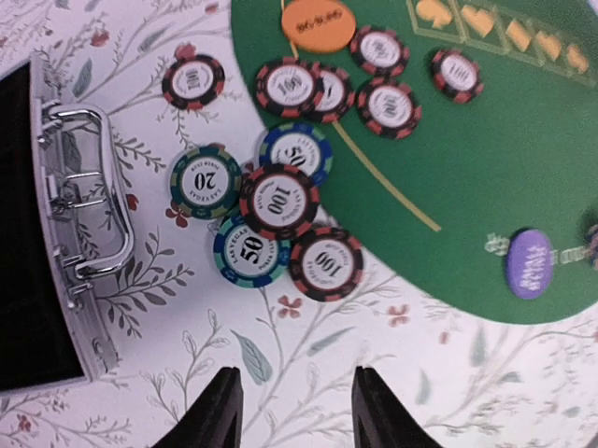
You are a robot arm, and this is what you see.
If I drag the purple button at column 528, row 257 straight away from the blue-white poker chip at column 300, row 145, which way does it move in the image, right or left?
Answer: Right
If you number the objects in this photo along a horizontal line so that the purple button at column 528, row 257 gets a larger number than the orange BIG BLIND button at column 320, row 27, do you start counting from the right or left?
Answer: Left
